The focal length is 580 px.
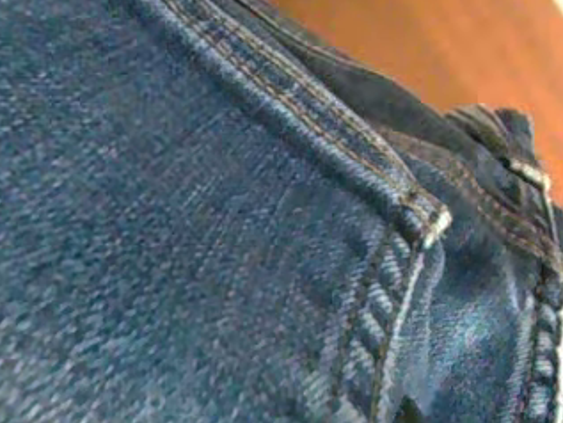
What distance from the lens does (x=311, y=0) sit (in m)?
0.350

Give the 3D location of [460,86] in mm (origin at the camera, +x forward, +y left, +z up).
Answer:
(393, -125, 87)

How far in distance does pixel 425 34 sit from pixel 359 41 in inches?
2.27

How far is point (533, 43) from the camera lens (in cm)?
43.8

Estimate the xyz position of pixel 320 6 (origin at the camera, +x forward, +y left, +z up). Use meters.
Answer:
(0.352, -0.024, 0.124)

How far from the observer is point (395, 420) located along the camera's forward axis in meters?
0.081

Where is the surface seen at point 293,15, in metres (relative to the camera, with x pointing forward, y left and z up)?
(0.341, -0.008, 0.115)

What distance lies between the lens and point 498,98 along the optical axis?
0.409 metres

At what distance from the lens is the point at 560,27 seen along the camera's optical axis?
457 millimetres

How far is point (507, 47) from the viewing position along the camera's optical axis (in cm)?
42.3

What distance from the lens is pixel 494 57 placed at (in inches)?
16.32

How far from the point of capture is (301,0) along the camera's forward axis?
1.137 feet

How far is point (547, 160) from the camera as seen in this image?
421 mm
